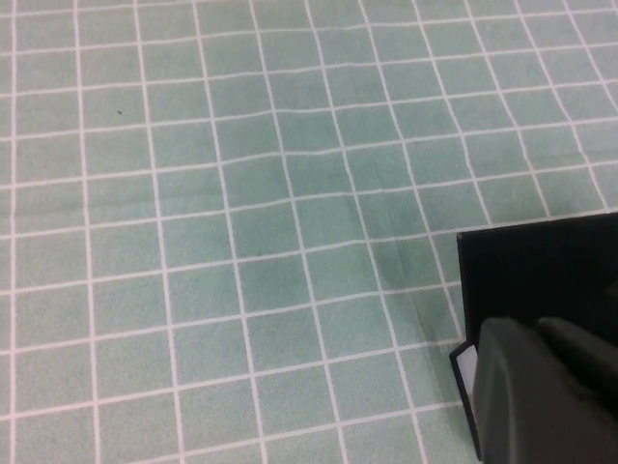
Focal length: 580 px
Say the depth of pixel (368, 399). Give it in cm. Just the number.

36.7

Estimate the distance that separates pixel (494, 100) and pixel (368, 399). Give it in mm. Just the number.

269

